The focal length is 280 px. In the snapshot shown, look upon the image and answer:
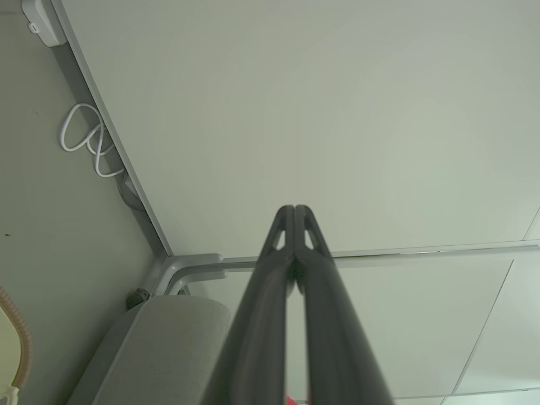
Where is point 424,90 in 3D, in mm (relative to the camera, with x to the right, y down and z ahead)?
(355, -258, 583)

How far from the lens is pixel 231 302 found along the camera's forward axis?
43.61 inches

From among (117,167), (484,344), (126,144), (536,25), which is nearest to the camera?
(536,25)

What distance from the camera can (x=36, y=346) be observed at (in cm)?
56.4

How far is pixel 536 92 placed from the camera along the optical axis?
1.799 feet

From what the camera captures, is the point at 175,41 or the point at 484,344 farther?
the point at 484,344

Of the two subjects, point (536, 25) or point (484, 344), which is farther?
point (484, 344)

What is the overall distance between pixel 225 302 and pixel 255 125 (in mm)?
744

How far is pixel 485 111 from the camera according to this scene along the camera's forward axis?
589 mm

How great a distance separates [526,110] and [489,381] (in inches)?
59.21

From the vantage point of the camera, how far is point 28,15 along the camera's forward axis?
570mm

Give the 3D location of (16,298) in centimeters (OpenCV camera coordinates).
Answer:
(-46.7, 17.7, 54.0)

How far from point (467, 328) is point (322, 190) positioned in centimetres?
93.9

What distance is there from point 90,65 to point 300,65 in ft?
1.53

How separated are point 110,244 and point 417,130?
86.7 cm

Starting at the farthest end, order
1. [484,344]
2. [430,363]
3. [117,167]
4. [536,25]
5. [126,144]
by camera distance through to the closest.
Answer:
[430,363]
[484,344]
[117,167]
[126,144]
[536,25]

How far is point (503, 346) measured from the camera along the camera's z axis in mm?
1119

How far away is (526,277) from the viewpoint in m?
0.86

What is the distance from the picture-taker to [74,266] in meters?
0.68

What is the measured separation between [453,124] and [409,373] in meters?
1.29

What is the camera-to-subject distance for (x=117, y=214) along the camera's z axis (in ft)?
2.72

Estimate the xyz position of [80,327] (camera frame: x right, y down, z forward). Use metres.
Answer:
(-0.437, 0.289, 0.677)
